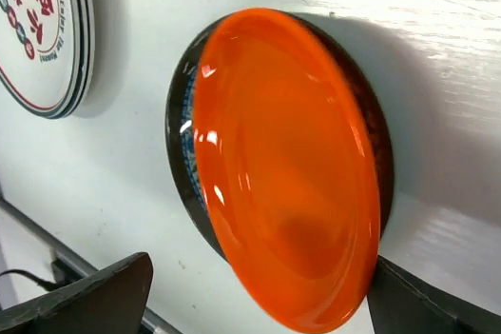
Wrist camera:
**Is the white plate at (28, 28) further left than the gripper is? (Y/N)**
Y.

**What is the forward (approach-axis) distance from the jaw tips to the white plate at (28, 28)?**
0.23 metres.

